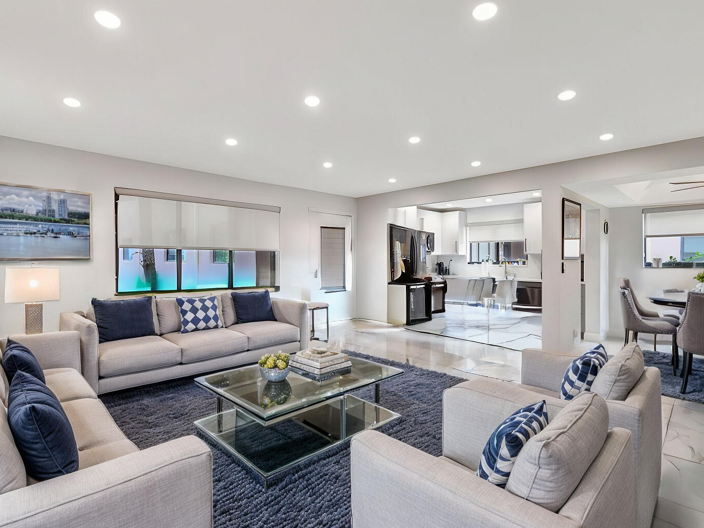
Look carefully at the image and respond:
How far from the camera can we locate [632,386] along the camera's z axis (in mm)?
1740

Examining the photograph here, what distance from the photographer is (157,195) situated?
480cm

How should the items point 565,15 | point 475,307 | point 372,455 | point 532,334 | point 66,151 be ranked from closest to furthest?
point 372,455, point 565,15, point 66,151, point 532,334, point 475,307

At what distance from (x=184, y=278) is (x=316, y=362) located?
309cm

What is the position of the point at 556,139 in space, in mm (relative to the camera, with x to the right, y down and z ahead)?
(2114, -1293, 4009)

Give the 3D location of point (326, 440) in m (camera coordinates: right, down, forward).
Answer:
(-0.17, 1.16, 2.47)

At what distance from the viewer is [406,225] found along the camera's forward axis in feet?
24.6

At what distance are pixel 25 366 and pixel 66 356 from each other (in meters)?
1.05

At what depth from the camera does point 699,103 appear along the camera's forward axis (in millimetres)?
3133

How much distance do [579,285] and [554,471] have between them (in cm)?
504

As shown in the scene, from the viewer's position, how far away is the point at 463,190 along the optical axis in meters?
5.94

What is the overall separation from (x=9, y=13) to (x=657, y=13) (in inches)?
131

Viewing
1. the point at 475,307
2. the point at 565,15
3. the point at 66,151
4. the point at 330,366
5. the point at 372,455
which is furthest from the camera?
the point at 475,307

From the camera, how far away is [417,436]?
259 cm

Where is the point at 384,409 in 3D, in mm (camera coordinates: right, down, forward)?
(247, 1121, 2927)

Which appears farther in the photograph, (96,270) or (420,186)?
(420,186)

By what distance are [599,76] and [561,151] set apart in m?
1.96

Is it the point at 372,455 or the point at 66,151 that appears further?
the point at 66,151

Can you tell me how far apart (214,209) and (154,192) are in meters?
0.83

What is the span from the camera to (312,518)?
1.78 m

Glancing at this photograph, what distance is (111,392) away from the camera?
3288 mm

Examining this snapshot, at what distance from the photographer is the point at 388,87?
9.20 ft

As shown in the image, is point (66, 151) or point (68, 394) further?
point (66, 151)
